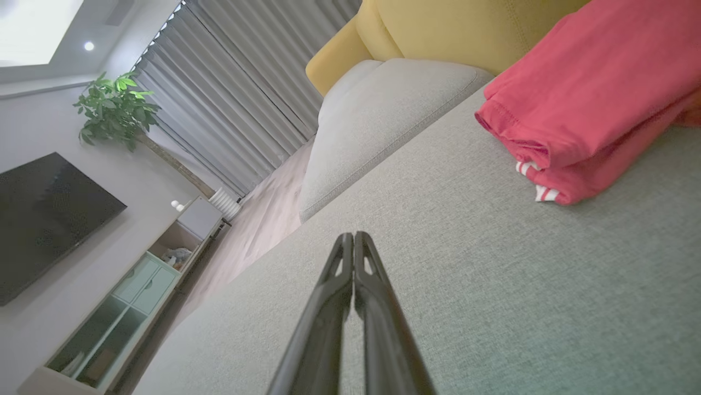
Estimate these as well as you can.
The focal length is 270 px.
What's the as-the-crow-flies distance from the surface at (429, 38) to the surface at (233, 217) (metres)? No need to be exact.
It's about 3.1 meters.

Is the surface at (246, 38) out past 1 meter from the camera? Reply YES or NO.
YES.

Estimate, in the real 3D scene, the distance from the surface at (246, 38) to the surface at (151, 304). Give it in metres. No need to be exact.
roughly 3.0 meters

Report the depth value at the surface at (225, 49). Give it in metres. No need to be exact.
Maybe 3.2 meters.

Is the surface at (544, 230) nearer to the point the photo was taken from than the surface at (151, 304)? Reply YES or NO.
YES.

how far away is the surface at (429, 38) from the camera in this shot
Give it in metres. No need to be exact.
It's about 0.8 meters away.

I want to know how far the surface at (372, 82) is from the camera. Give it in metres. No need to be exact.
I'd say 1.1 meters.

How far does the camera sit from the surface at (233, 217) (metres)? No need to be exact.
Somewhere near 3.4 meters.

